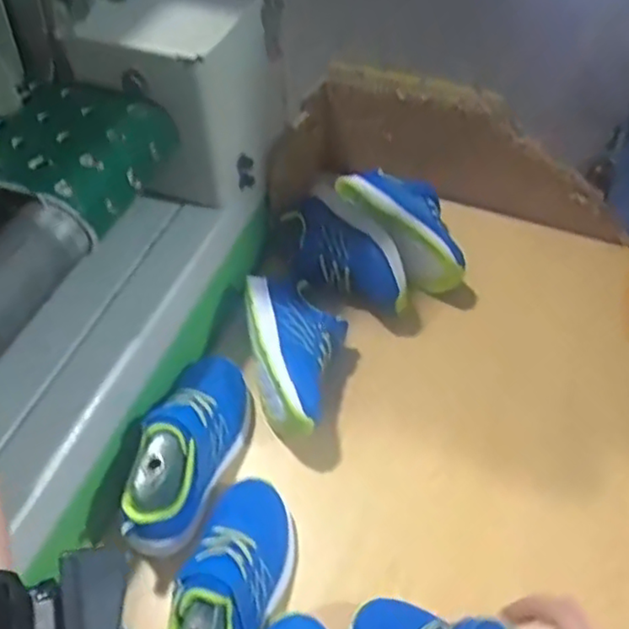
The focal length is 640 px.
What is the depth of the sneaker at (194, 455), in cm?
58.2
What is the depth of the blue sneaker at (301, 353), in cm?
65.2
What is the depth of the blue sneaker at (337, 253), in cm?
72.1
